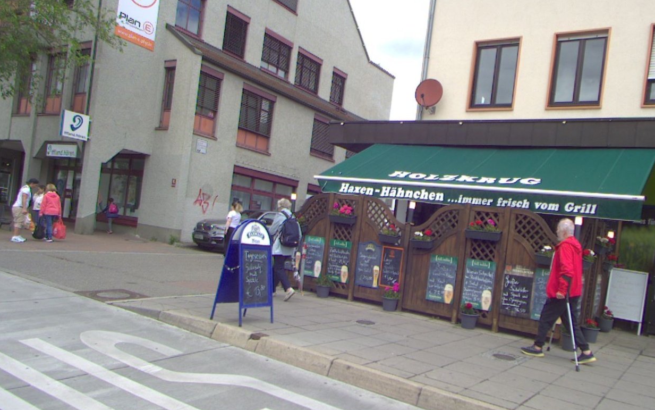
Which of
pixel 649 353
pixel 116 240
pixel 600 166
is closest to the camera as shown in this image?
pixel 649 353

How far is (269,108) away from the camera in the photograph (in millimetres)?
23487

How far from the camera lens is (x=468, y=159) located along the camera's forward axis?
10101mm

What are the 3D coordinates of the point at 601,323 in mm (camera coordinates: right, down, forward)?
(4897, 2016, 8866)

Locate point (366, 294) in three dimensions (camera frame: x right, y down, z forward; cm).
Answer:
(70, 156, 935)

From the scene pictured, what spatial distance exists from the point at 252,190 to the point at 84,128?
673 cm

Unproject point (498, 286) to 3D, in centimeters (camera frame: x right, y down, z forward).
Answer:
(265, 122, 788)

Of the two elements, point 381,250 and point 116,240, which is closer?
point 381,250

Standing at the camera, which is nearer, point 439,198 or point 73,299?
point 73,299

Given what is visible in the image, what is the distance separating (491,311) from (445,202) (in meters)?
1.92

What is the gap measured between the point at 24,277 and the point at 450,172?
24.2 ft

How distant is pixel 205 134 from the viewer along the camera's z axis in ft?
67.5

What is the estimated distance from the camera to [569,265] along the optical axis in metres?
6.11

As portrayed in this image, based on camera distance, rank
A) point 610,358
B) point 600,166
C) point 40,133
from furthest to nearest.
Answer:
1. point 40,133
2. point 600,166
3. point 610,358

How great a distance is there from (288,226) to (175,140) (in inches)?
469

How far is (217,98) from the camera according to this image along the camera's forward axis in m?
20.9

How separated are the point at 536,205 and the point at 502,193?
1.83 ft

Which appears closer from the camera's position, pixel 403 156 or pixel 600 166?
pixel 600 166

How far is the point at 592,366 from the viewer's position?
617cm

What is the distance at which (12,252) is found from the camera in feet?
40.4

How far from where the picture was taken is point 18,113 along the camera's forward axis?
2245 centimetres

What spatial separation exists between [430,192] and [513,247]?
177cm

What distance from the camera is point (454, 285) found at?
27.2 feet
